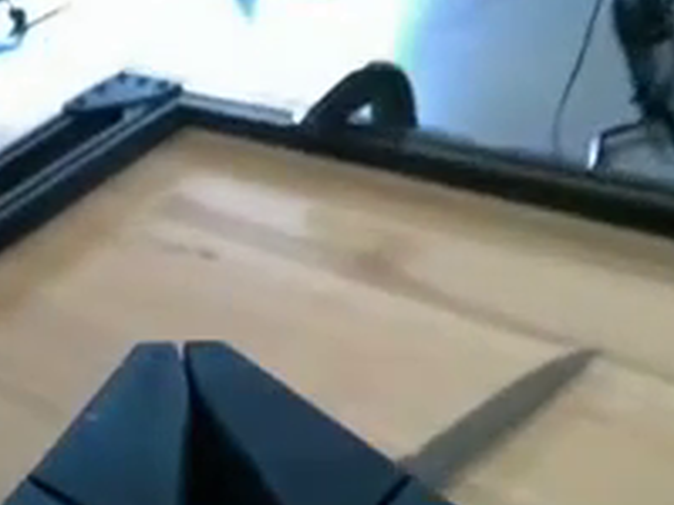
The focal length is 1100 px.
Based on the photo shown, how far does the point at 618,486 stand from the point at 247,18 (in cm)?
293.6

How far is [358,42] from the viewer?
9.771 feet

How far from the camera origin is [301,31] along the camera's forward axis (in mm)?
3084

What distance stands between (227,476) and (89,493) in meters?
0.015

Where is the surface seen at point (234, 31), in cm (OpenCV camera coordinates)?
(-30.3, -64.3, 315.8)

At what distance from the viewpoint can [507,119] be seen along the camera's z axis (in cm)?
251.5

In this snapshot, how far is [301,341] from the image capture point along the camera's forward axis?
0.529m

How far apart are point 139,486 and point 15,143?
2.189ft

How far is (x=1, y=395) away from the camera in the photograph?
0.514 m

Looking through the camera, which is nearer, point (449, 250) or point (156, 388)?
point (156, 388)

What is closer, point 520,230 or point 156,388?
point 156,388

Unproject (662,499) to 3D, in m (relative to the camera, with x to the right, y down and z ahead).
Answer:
(0.113, 0.089, 0.435)

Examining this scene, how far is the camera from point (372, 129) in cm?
66.9

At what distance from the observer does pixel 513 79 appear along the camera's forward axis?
2.665 m

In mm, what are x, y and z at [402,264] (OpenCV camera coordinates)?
(30, 5, 574)

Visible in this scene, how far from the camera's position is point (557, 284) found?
548 millimetres

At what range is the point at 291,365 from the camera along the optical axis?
515 millimetres

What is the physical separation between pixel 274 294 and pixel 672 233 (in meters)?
0.192

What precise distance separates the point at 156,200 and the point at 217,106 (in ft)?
0.320

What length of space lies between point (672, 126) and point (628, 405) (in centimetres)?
149.4
